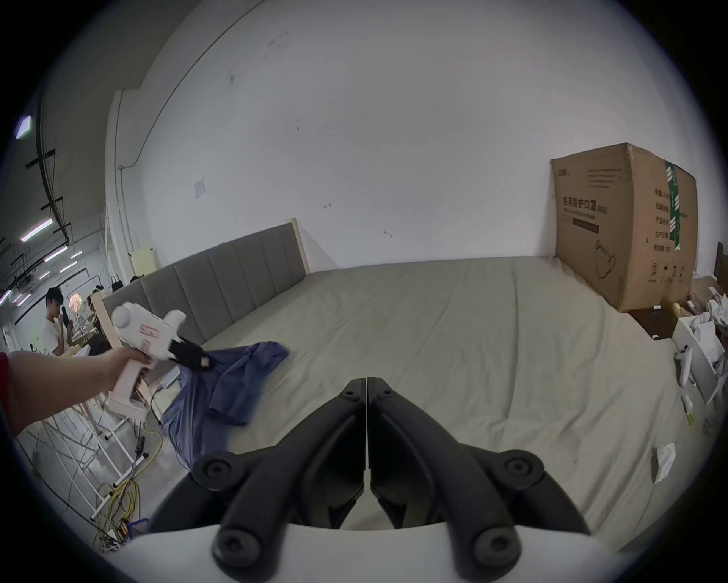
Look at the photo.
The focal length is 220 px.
**Question:** Estimate the camera's range to point 333,232. Measure in cm.
**Answer:** 125.6 cm

**Question:** If I drew a straight line from point 237,135 to point 378,204, how long would it be in cm?
**Answer:** 127.8 cm

**Question:** Which sits in front relative to the camera, point 313,286 or point 281,304?
**Answer:** point 281,304

